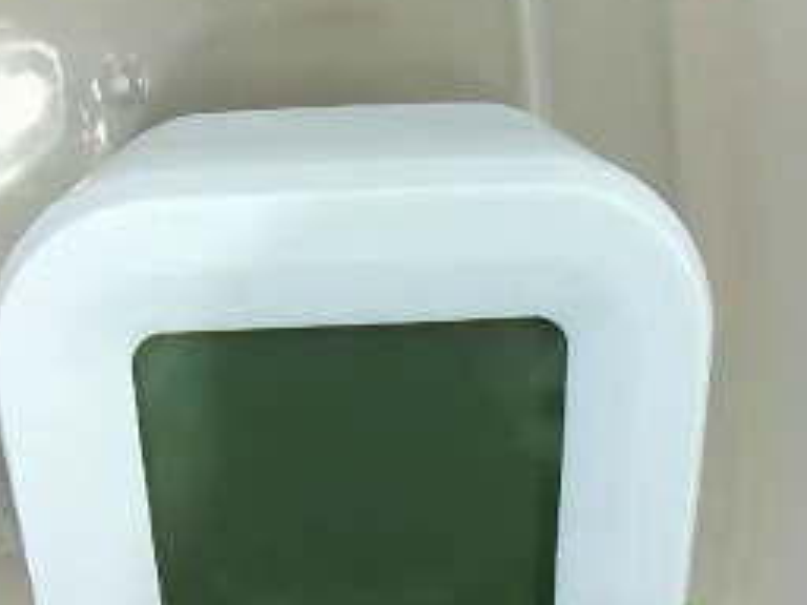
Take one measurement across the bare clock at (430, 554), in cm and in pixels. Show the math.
Actual span: about 6.1 cm
Endpoints: (30, 564), (689, 549)
Span in the image = sqrt((689 - 30)^2 + (564 - 549)^2) = 659 px
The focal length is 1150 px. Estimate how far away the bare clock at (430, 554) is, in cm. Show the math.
Distance from the camera = focal length * actual span / span in the image = 1150 * 6.1 / 659 = 10.6 cm
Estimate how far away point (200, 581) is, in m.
0.10
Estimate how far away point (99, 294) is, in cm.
9.4
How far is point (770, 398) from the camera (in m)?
0.18
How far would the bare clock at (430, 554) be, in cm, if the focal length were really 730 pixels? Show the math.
Distance from the camera = focal length * actual span / span in the image = 730 * 6.1 / 659 = 6.8 cm
